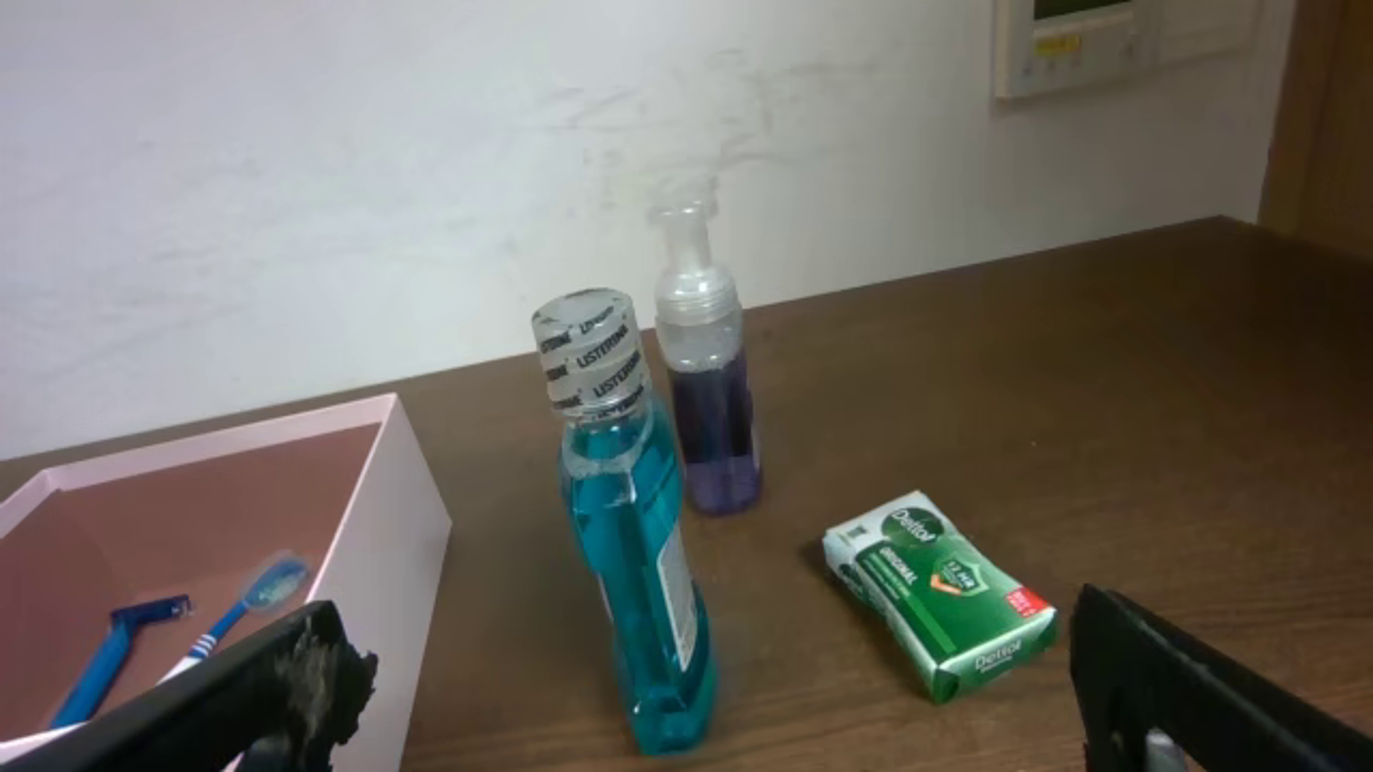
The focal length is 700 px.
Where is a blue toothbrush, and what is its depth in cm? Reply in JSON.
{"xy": [279, 582], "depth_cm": 38.9}
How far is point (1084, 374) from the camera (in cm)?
45.0
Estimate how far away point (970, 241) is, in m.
0.612
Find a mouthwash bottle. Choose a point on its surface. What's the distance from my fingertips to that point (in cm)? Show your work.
Where the fingertips would meet: pixel (678, 639), depth ≈ 9.5 cm
Mouthwash bottle: pixel (616, 459), depth ≈ 21.3 cm
Ahead = object depth − fingertip depth = 21.3 − 9.5 = 11.8 cm
Right of the fingertips ≈ -1.9 cm
Down from the fingertips ≈ -1.2 cm
Distance = √(ahead² + right² + down²) = √(11.8² + (-1.9)² + (-1.2)²) = 12.0 cm
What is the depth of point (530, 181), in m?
0.563
